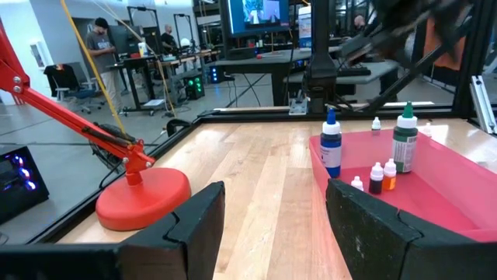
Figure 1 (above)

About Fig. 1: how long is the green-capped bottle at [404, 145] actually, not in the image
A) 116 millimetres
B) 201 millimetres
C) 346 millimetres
A
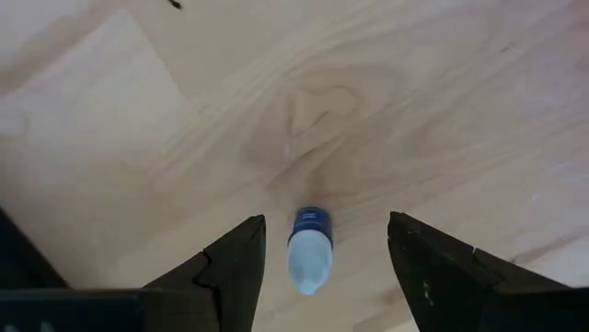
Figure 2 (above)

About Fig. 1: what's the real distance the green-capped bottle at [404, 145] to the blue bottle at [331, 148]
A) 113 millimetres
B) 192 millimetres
A
